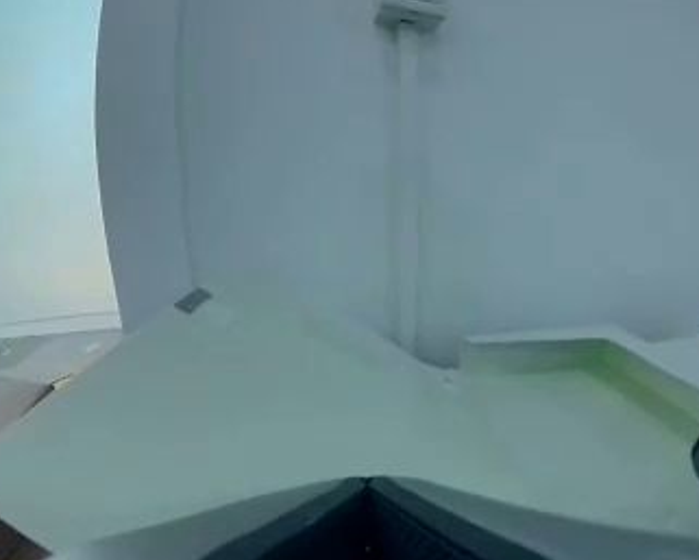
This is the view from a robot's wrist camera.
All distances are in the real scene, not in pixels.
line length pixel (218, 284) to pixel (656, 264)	855 mm.
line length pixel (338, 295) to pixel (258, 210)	146 mm.
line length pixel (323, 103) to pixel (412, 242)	208 mm.
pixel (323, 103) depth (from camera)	374 mm.
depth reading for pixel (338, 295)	423 mm.
